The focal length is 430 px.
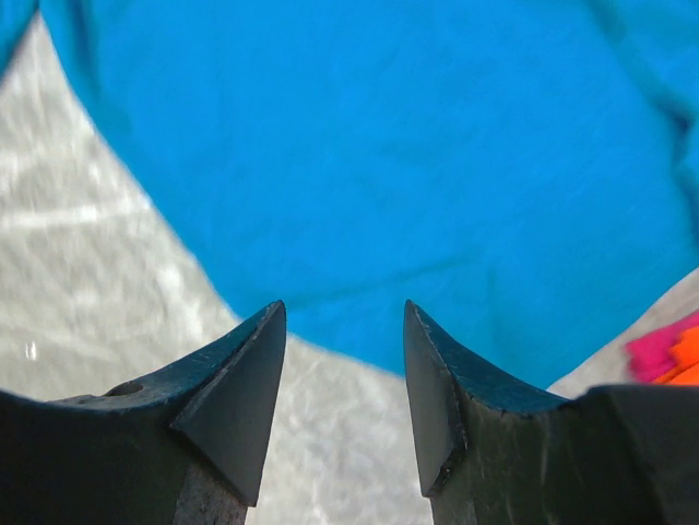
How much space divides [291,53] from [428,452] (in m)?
0.228

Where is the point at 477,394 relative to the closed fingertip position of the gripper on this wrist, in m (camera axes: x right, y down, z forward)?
(0.025, 0.004, -0.078)

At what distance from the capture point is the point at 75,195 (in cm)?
25.7

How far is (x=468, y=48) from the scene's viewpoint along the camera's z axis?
0.809 ft

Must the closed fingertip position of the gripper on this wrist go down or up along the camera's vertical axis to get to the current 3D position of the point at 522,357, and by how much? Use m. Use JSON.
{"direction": "down", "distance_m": 0.042}

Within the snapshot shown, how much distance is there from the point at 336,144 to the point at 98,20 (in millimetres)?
153

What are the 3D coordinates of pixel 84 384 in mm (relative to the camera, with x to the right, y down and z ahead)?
(-174, 79, 271)

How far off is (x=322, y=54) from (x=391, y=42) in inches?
1.58

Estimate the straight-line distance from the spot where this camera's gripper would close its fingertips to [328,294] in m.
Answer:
0.115

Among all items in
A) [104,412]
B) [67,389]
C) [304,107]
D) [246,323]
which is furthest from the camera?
[67,389]

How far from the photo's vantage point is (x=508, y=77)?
249mm

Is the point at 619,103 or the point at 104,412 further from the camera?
the point at 619,103

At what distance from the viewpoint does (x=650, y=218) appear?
0.259 metres

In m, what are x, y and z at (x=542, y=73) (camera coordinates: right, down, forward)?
(0.107, -0.109, 0.249)

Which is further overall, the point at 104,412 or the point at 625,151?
the point at 625,151

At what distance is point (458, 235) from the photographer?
0.850ft

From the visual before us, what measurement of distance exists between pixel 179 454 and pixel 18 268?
0.271m

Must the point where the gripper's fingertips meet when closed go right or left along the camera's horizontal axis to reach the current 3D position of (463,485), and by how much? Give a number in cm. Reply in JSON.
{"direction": "right", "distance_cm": 2.1}

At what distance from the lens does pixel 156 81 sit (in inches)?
9.74

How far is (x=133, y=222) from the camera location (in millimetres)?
259

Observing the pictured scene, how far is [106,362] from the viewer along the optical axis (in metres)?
0.269

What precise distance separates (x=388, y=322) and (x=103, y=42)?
0.767 ft

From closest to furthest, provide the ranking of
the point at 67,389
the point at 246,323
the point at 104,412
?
the point at 104,412, the point at 246,323, the point at 67,389

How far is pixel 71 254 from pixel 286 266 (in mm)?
133

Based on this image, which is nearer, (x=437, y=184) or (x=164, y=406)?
(x=164, y=406)

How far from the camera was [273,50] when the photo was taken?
0.246 metres

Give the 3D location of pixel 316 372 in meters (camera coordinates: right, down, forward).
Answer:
(-0.026, 0.071, 0.271)
